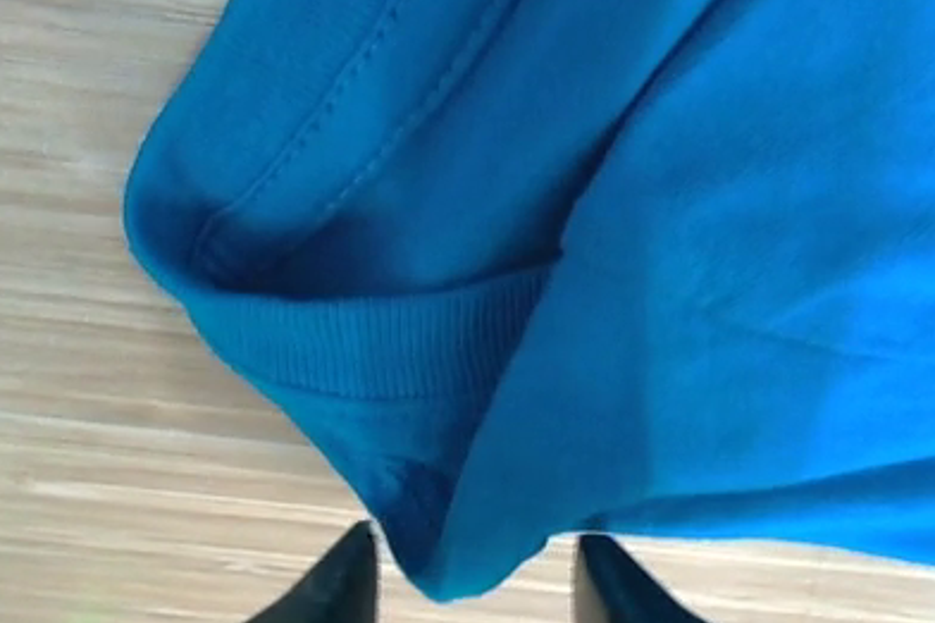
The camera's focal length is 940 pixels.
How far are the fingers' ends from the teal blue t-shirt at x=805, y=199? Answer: 7.5 cm
